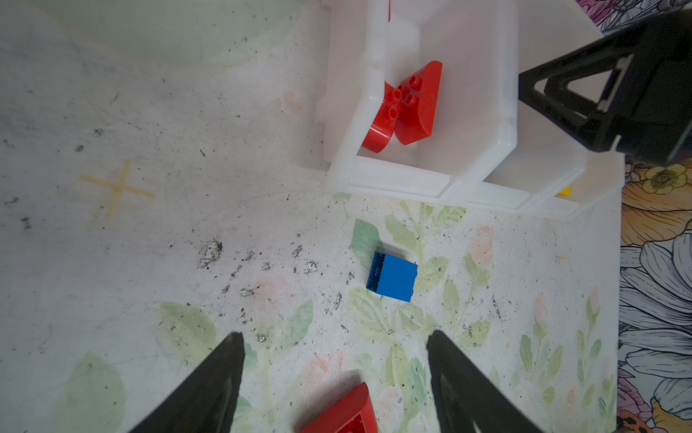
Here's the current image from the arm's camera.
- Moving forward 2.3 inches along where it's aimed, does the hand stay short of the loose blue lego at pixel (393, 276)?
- Yes.
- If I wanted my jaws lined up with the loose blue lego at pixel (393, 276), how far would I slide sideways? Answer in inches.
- 1.8 inches to the right.
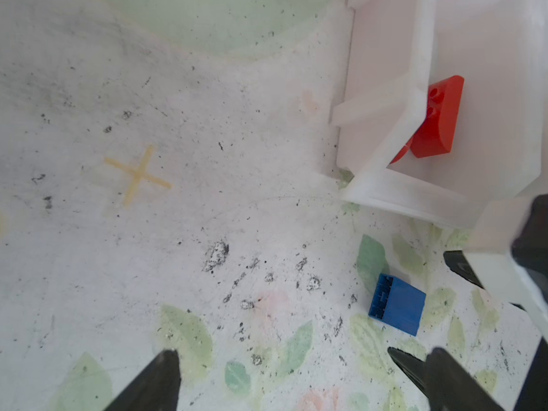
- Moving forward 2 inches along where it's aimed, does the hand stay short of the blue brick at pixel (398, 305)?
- Yes.
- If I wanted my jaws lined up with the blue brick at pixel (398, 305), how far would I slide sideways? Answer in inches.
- 2.6 inches to the right.
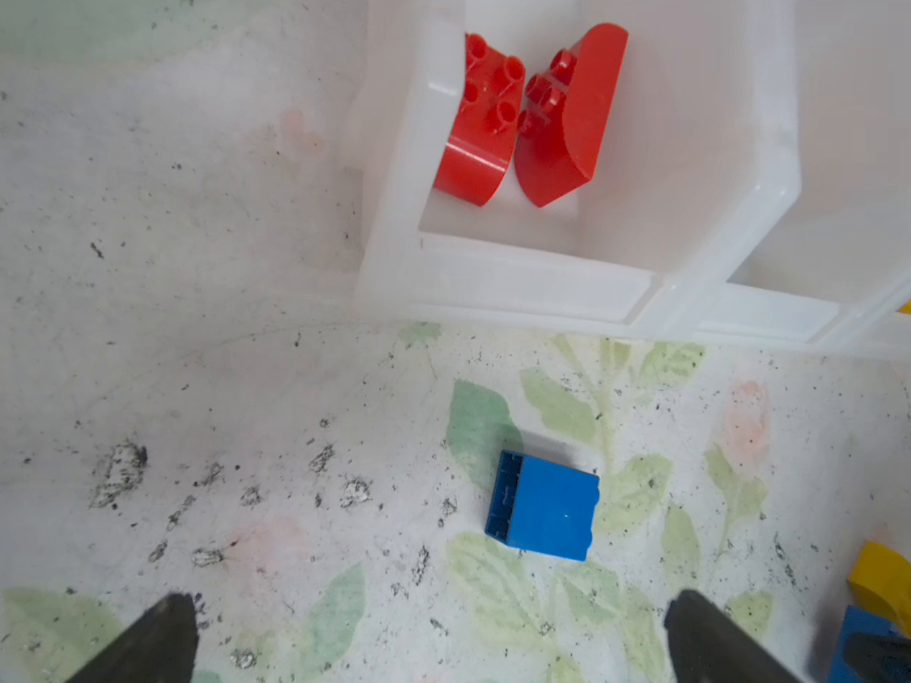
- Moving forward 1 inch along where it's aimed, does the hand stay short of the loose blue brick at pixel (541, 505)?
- Yes.
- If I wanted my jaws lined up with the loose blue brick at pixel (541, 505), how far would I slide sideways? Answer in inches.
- 1.5 inches to the right.
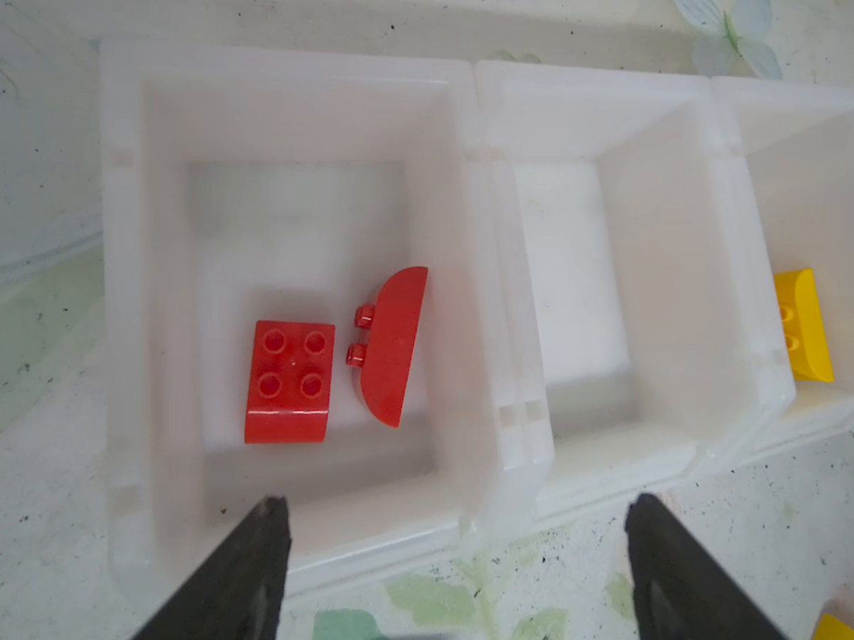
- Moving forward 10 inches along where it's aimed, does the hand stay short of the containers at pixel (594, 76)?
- No.
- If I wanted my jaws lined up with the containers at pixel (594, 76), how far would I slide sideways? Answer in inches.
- 2.2 inches to the right.
